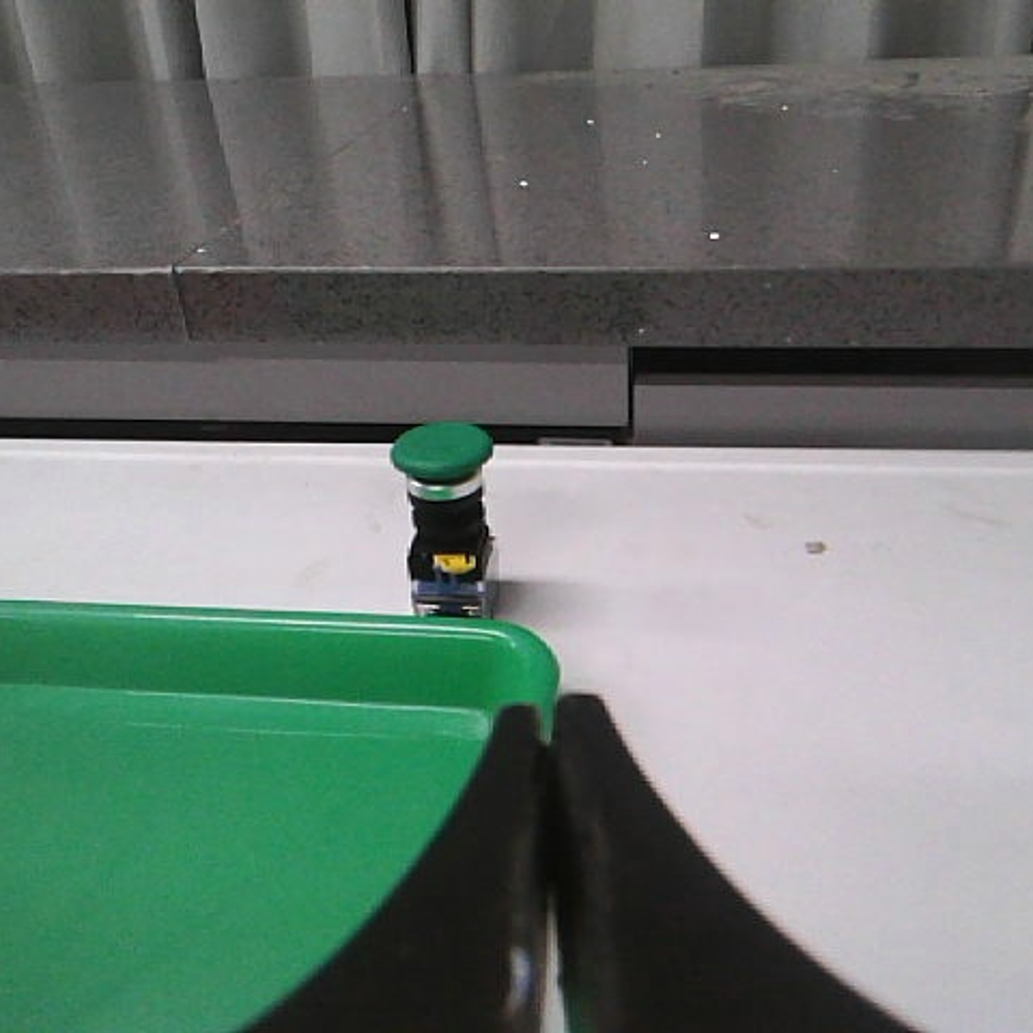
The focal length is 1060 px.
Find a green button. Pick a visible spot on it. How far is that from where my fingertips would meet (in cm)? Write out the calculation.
Where the fingertips would meet: pixel (566, 782), depth ≈ 11.7 cm
Green button: pixel (440, 453), depth ≈ 39.0 cm
Forward = object depth - fingertip depth = 39.0 - 11.7 = 27.3 cm
Right of the fingertips ≈ -4.0 cm
Down from the fingertips ≈ -4.6 cm
Total distance = √(forward² + right² + down²) = √(27.3² + (-4.0)² + (-4.6)²) = 28.0 cm
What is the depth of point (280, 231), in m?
0.578
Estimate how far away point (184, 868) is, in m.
0.324
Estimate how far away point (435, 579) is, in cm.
40.4
